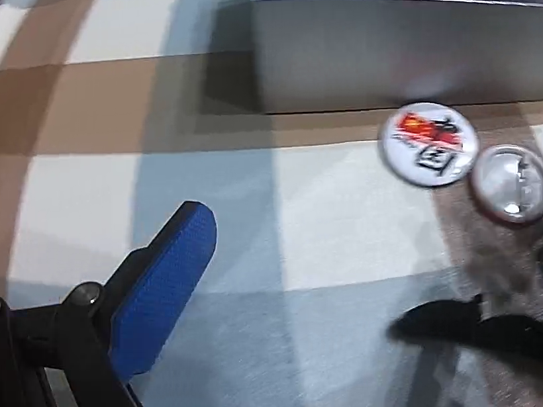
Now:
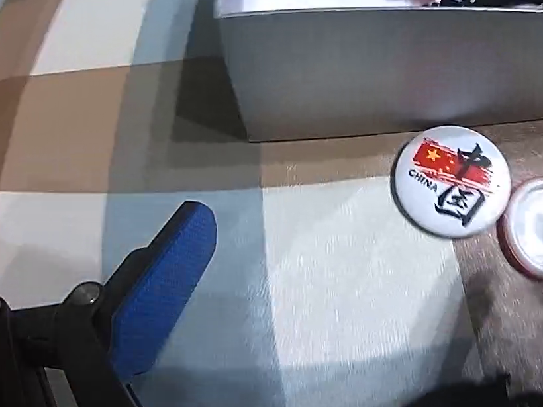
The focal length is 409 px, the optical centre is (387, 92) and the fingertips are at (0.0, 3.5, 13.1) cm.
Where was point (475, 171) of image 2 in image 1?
[448, 135]
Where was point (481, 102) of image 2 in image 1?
[453, 84]
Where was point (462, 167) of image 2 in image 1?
[437, 132]
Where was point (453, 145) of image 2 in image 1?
[429, 116]
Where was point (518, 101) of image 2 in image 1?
[482, 84]
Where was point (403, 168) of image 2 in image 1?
[389, 132]
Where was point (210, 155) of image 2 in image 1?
[232, 124]
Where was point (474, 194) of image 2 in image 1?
[447, 153]
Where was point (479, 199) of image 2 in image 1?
[451, 156]
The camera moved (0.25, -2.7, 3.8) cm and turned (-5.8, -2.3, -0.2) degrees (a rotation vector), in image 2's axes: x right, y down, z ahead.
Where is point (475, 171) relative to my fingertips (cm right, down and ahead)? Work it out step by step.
In image 1: (448, 135)
Lens distortion: small
With the camera's turn undone = (448, 135) rotated by (5.8, 2.3, 0.2) degrees = (464, 94)
Parallax in y = 94 - 171 = -77 px
Pixels from centre = 94 - 92 = 2 px
Depth = (focal length × move down - pixels from centre × move ahead) / parallax = (409 × (-2.7) - 2 × 3.8) / (-77) = (-1104.3 - 7.6) / (-77) = -1111.9 / (-77) = 14.4 cm
Right of the camera ≈ 3.2 cm
Down from the camera ≈ 2.9 cm
Offset = (right, down, depth) - fingertips = (3.2, 2.9, 14.4) - (0.0, 3.5, 13.1) = (3.2, -0.6, 1.3) cm
Would the fingertips close on that exact spot? maybe
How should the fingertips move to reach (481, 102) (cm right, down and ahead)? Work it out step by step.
In image 1: (453, 84)
Lens distortion: small
With the camera's turn undone = (453, 84) rotated by (5.8, 2.3, 0.2) degrees = (471, 42)
Parallax in y = 42 - 102 = -60 px
Pixels from centre = 42 - 92 = -50 px
Depth = (focal length × move down - pixels from centre × move ahead) / parallax = (409 × (-2.7) - (-50) × 3.8) / (-60) = (-1104.3 - (-190)) / (-60) = -914.3 / (-60) = 15.2 cm
Right of the camera = (x - centre x) × depth / focal length = (481 - 387) × 15.2 / 409 = 3.5 cm
Down from the camera = (y - centre y) × depth / focal length = (102 - 92) × 15.2 / 409 = 0.4 cm
Offset = (right, down, depth) - fingertips = (3.5, 0.4, 15.2) - (0.0, 3.5, 13.1) = (3.5, -3.1, 2.1) cm
Would the fingertips close on that exact spot? no
